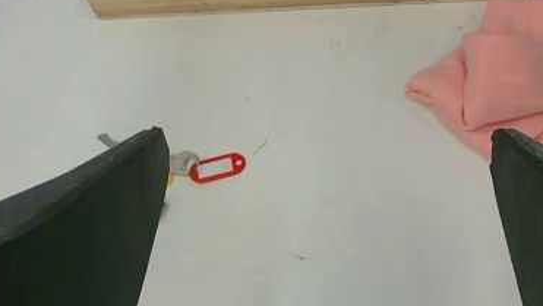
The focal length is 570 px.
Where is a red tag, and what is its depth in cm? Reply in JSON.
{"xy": [212, 169], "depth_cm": 49.4}
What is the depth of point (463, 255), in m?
0.423
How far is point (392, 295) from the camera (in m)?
0.409
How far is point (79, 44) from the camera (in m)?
0.618
